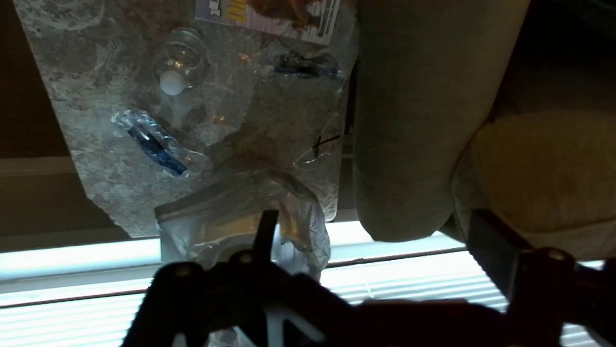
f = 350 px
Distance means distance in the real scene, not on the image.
Q: Report the point-to-point distance between the spot at <135, 73> and the spot at <113, 305>. Round it.
A: 62 centimetres
Q: Estimate depth: the spot at <409, 159>. Round it.
A: 65 centimetres
Q: Which has the larger depth value, the spot at <481, 240> or the spot at <135, 73>?
A: the spot at <135, 73>
Q: Using depth, how far is the spot at <45, 159> from the spot at <481, 240>? Round it.
A: 142 centimetres
Q: Out of the spot at <205, 120> and the spot at <113, 305>, which one is the farther away?
A: the spot at <113, 305>
